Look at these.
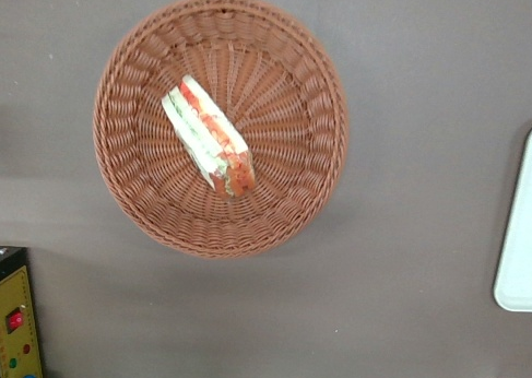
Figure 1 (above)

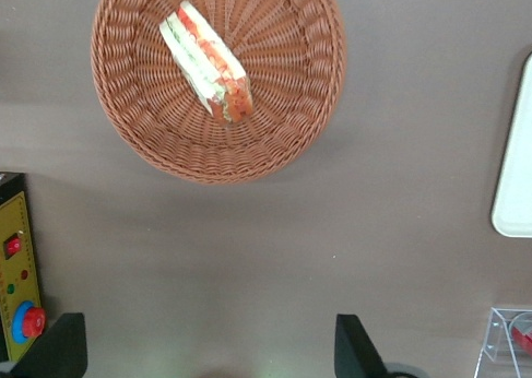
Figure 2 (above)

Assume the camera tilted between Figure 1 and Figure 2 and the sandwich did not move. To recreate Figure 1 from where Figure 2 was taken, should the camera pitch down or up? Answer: Up
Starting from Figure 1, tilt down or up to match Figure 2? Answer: Down
